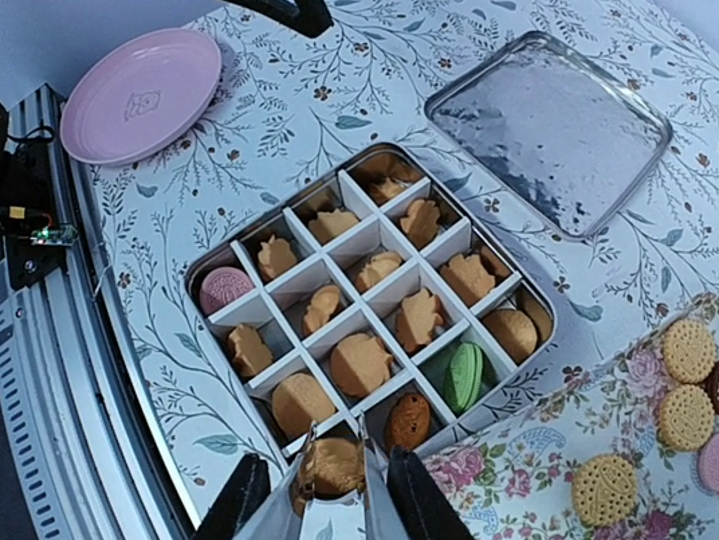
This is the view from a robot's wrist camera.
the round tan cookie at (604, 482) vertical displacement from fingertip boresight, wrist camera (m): 0.149 down
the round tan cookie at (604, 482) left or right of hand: right
